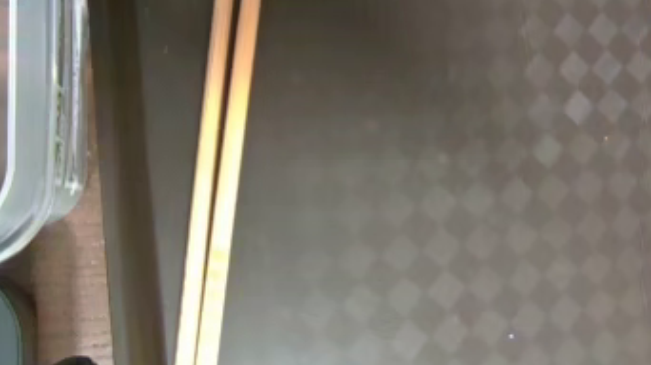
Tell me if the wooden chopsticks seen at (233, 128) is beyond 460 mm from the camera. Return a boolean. false
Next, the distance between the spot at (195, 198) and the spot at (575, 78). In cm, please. 16.9
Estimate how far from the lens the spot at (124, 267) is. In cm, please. 22.7
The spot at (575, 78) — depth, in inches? 10.4
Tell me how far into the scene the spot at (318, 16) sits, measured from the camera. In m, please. 0.247
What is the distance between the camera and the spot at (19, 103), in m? 0.139
